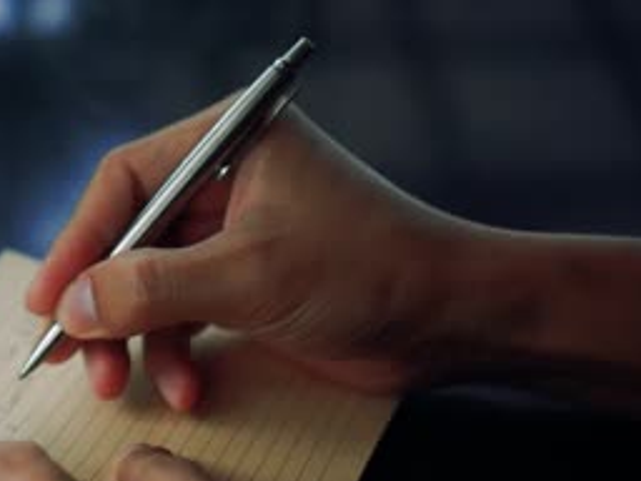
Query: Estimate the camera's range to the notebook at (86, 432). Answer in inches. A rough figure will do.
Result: 20 in
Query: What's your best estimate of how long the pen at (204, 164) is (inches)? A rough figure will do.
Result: 5 in
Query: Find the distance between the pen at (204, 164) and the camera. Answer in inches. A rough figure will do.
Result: 21 in
